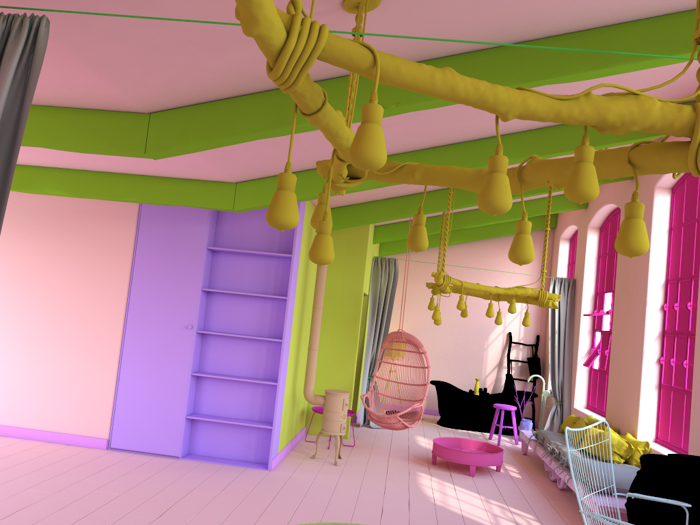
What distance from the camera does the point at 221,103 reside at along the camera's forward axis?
3.93 m

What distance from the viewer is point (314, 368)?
24.0ft

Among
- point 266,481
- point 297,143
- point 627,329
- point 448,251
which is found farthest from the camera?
point 448,251

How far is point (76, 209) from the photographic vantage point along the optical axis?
697cm

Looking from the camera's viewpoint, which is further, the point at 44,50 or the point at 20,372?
the point at 20,372

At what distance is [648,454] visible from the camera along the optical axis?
17.1 feet

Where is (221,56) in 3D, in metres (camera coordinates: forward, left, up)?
(3.37, 0.71, 1.18)

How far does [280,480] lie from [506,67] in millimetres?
4517

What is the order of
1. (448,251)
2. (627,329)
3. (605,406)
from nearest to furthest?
1. (627,329)
2. (605,406)
3. (448,251)

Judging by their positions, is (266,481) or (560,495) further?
(560,495)

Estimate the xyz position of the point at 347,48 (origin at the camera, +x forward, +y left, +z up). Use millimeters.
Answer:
(1603, 6, 585)

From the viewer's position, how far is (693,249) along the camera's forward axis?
6305 millimetres

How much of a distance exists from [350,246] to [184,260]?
279cm

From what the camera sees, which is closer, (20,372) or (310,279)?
(20,372)

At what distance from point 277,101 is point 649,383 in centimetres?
535

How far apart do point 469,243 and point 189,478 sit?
7598mm

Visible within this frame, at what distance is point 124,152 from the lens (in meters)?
4.01

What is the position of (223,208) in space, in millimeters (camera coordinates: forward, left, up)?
(5980, 1244, 598)

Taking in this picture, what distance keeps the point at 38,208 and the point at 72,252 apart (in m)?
0.68

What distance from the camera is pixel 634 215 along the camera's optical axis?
1.92m

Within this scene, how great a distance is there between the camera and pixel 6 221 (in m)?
7.04

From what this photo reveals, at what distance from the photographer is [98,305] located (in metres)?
6.85

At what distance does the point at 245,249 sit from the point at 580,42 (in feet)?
14.2
